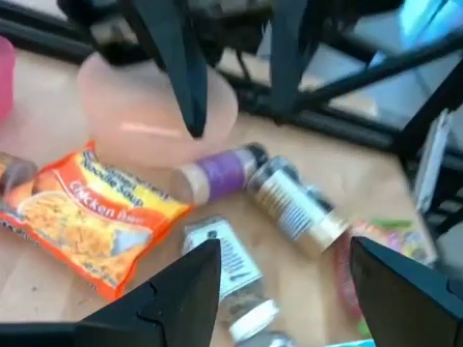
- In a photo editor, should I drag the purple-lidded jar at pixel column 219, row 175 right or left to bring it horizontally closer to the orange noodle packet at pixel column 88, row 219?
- Left
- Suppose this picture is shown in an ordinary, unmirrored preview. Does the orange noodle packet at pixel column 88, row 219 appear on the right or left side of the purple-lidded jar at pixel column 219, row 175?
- Left
